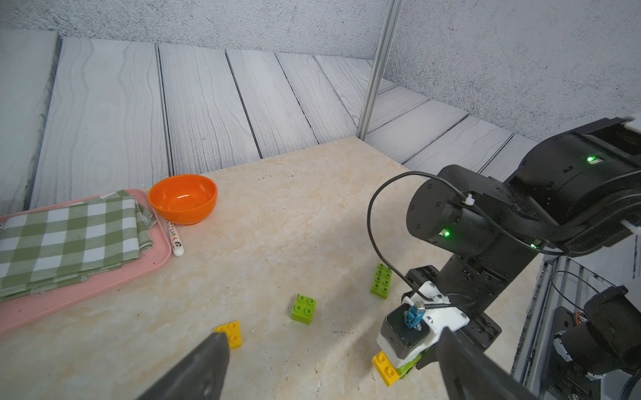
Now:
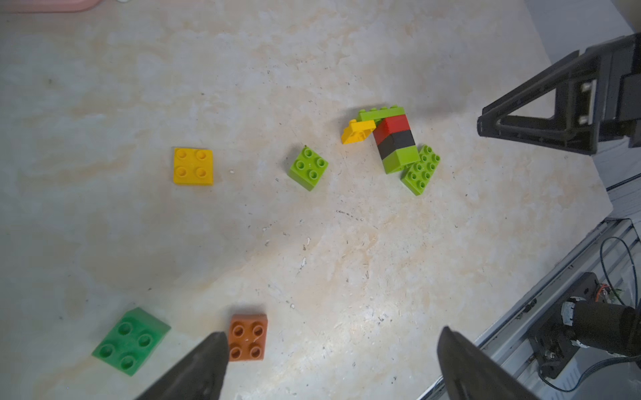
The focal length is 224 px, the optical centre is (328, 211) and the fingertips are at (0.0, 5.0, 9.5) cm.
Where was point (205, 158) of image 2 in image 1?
[235, 327]
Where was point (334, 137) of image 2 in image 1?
[315, 282]
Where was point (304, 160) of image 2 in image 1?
[299, 303]
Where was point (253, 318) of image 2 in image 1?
out of view
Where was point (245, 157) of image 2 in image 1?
[259, 317]
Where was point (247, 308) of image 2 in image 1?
out of view
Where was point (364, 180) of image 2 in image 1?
[345, 302]
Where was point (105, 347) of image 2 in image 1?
out of view
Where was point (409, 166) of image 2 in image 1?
[372, 281]
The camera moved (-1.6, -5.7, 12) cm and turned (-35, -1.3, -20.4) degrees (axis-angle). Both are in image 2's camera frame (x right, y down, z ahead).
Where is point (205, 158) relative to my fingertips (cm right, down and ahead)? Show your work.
In image 1: (235, 327)
Lens distortion: small
Corrected for the turn = (235, 327) rotated by (35, 1.3, 20.4) degrees = (239, 148)
Disparity in x = 239 - 205 = 34 px
Pixels from centre = 239 - 328 = -89 px
Depth = (focal length · move right - pixels from centre · move ahead) / disparity = (224 · (-1.6) - (-89) · 12) / 34 = (-358.4 - (-1068)) / 34 = 709.6 / 34 = 20.9 cm
Right of the camera ≈ -11.5 cm
Down from the camera ≈ -4.6 cm
Offset = (right, down, depth) - fingertips = (-11.5, -4.6, 20.9) - (0.0, 5.0, 9.5) = (-11.5, -9.6, 11.4) cm
Would closing now pinch that exact spot? no
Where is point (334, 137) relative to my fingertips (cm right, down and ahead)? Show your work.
In image 1: (315, 282)
Lens distortion: small, but non-square pixels can throw off triangulation
Depth by eye ≈ 27.4 cm
Right of the camera ≈ 0.7 cm
Down from the camera ≈ -8.5 cm
Offset = (right, down, depth) - fingertips = (0.7, -8.5, 27.4) - (0.0, 5.0, 9.5) = (0.7, -13.5, 17.9) cm
Would closing now pinch that exact spot? no
